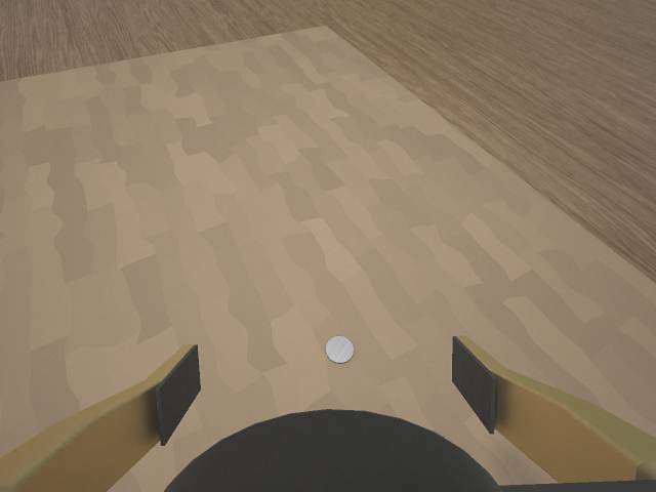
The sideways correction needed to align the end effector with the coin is 1.1 centimetres to the right.
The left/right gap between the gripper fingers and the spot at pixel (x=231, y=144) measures 10.4 centimetres to the left.
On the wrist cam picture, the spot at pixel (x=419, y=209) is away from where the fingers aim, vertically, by 5.2 centimetres up.
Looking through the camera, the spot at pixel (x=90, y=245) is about 30.3 centimetres away.
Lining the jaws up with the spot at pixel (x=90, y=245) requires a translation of 20.0 centimetres to the left and 2.3 centimetres up.
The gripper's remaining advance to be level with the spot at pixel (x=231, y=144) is 28.4 centimetres.
